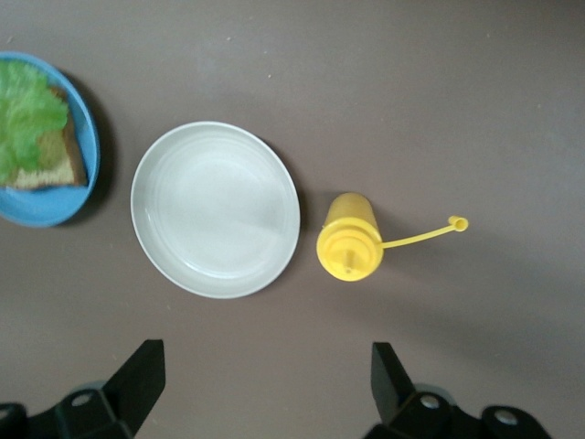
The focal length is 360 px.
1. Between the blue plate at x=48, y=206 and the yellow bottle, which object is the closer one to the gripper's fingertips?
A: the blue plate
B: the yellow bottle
B
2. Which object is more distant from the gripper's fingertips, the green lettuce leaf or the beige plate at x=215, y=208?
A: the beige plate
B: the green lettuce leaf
B
